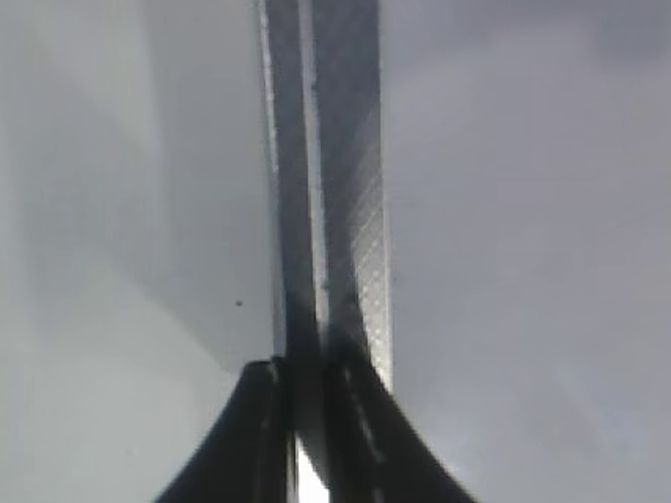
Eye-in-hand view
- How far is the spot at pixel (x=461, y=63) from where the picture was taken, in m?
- 0.128 m.
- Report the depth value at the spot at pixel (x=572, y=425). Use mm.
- 158 mm.
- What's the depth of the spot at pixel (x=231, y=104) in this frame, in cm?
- 13.1 cm.
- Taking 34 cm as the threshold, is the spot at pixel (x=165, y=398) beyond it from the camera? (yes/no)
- No.
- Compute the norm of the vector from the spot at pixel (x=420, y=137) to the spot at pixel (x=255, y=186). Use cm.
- 3.0 cm.
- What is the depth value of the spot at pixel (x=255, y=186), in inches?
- 5.4 in.
